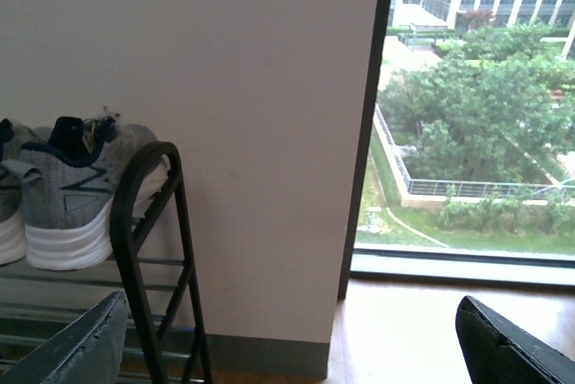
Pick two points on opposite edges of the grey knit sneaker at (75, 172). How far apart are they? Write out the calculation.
Real size ~ 16.1 cm
Edge pixels: (37, 267), (97, 119)
Size in pixels = sqrt((97 - 37)**2 + (267 - 119)**2) = 160 px
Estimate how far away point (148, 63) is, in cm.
48.7
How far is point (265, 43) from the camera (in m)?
0.472
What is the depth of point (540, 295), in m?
1.070
